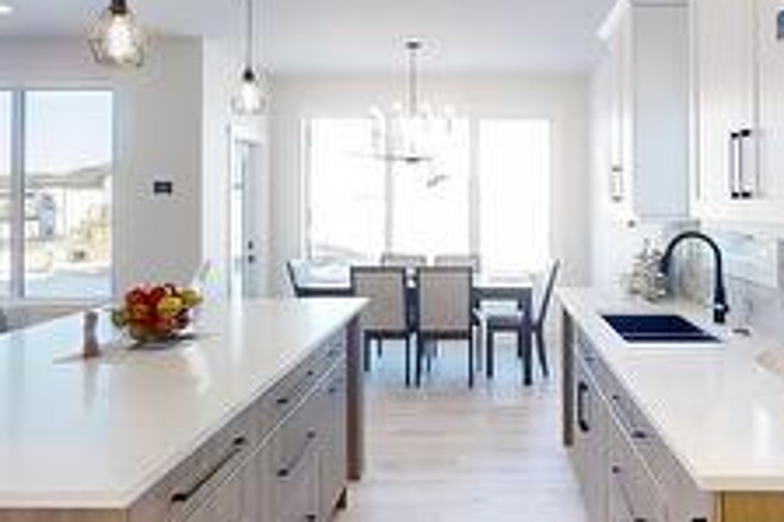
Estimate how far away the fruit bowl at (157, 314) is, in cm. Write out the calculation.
Edges: (112, 312), (200, 306)
Actual size ≈ 31.2 cm
Apparent size = √((200 − 112)² + (312 − 306)²) = 88 px
Focal length ≈ 820 px
Depth = focal length × actual size ÷ apparent size = 820 × 31.2 ÷ 88 = 290.7 cm
